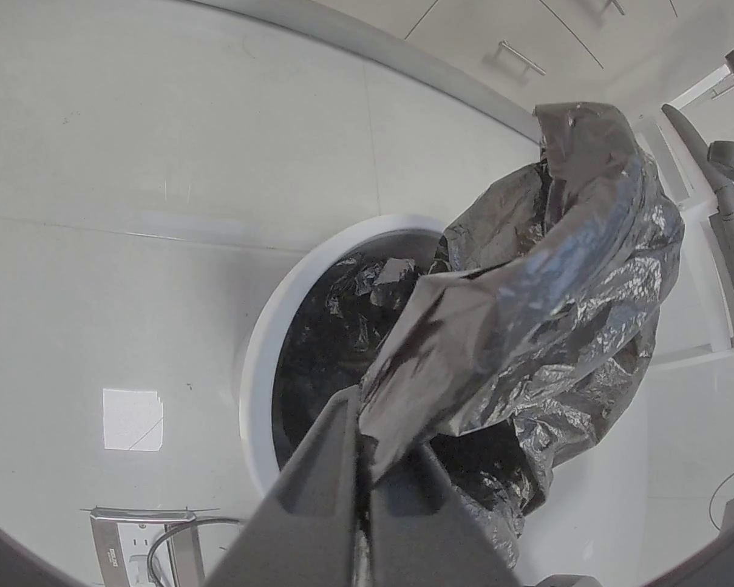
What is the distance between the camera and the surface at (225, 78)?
~39.6 cm
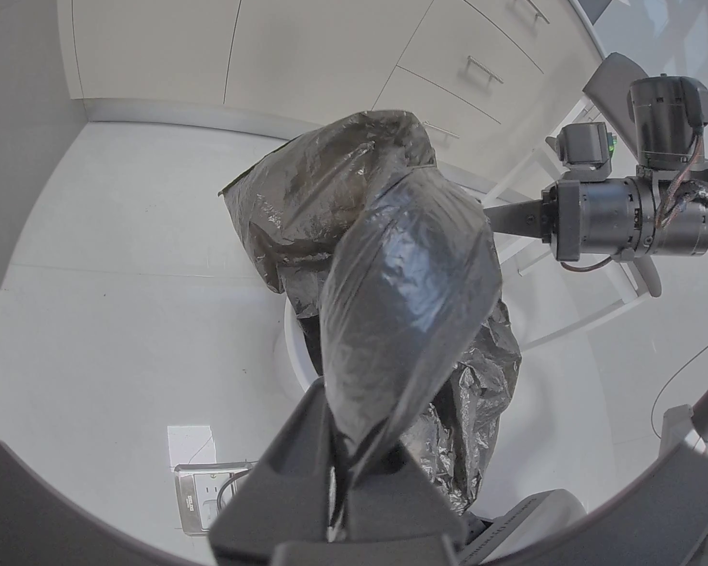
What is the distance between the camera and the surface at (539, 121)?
~66.9 cm
